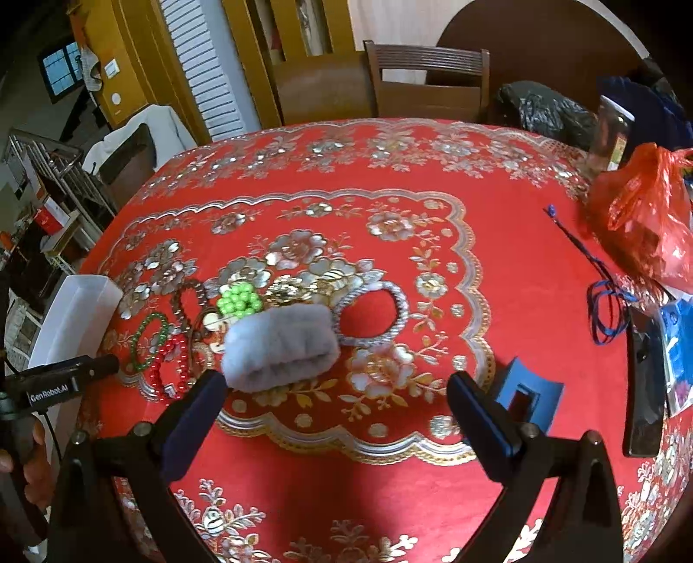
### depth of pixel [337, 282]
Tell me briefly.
Along the camera's viewing axis, pixel [337, 282] is 23.1 cm out.

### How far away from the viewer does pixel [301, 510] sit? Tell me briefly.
In this image, the depth of pixel [301, 510] is roughly 13.4 cm.

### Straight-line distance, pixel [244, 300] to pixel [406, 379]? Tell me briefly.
Measured in 3D, the distance from pixel [244, 300] to pixel [406, 379] is 14.7 cm.

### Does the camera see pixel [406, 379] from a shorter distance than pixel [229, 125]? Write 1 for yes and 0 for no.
1

